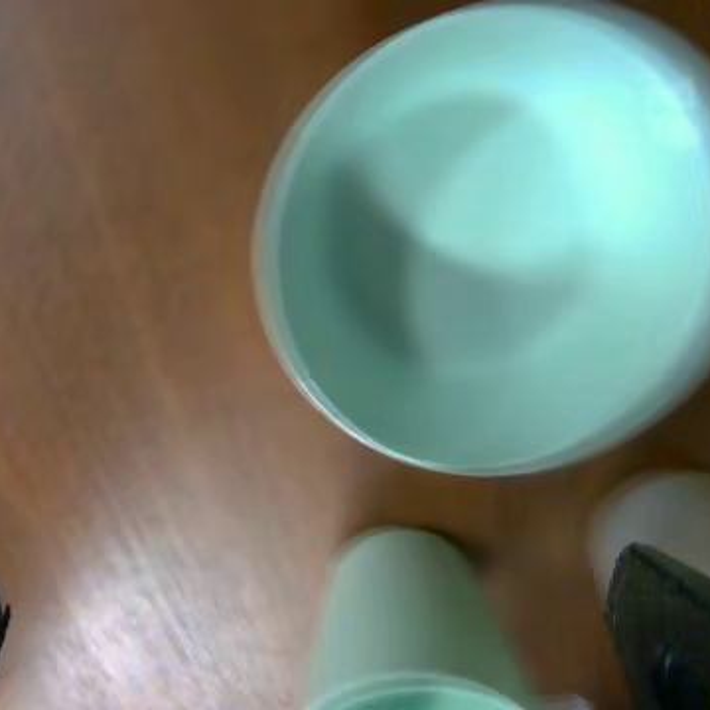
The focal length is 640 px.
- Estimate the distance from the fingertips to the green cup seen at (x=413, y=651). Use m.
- about 0.095 metres
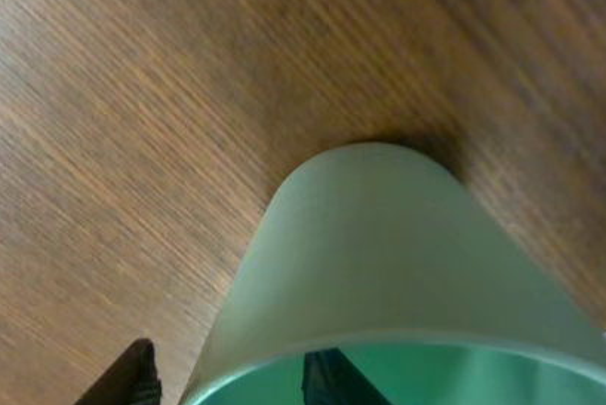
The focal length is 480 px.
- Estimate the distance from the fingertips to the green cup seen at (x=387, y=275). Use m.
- about 0.040 metres
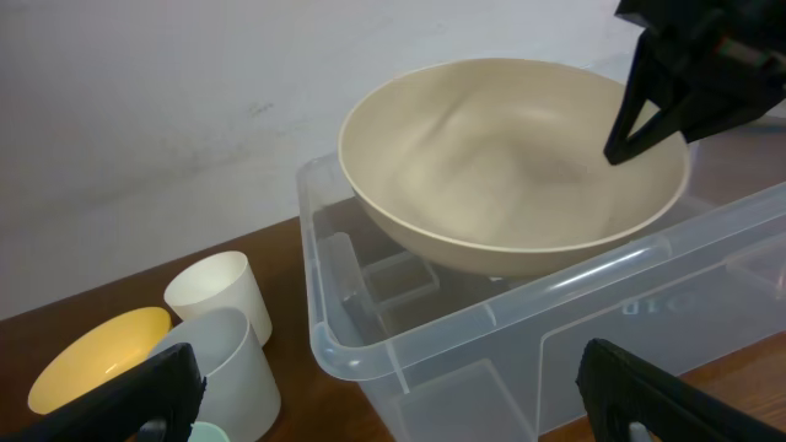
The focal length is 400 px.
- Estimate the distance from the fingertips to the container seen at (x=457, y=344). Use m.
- about 0.069 metres
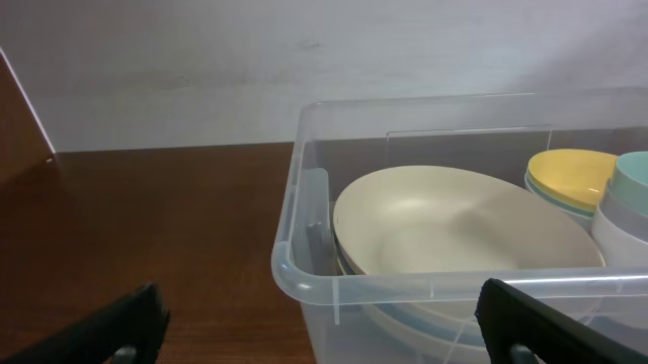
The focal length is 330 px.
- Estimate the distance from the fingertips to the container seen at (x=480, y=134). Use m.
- about 0.361 metres
